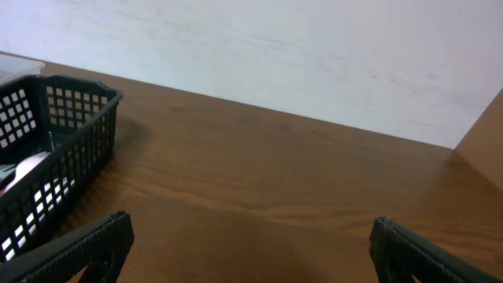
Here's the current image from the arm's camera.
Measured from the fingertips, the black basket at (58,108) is 15.1 inches away.
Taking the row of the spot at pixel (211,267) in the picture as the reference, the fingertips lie above it.
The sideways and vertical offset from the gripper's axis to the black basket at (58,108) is 10.7 inches to the left and 1.4 inches down.
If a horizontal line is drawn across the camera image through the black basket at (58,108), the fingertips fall below it.
